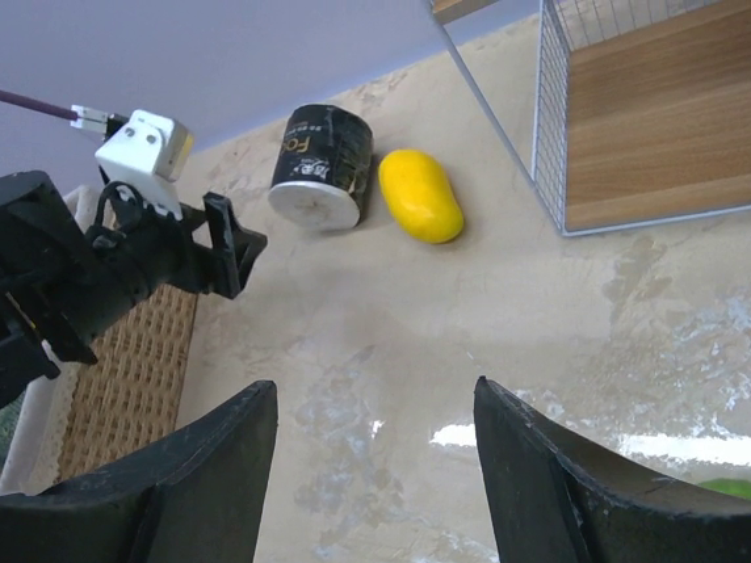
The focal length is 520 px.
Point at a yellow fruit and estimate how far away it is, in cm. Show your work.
Location: (415, 187)
Opposite edges: (389, 209), (449, 184)
Size in pixels = √((449 - 389)² + (209 - 184)²) = 65 px
True size ≈ 6.2 cm
Distance from the camera = focal length · true size / size in pixels = 520 · 6.2 / 65 = 49.6 cm
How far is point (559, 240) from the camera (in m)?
0.442
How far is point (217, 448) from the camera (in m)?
0.093
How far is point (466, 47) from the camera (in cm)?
58.5
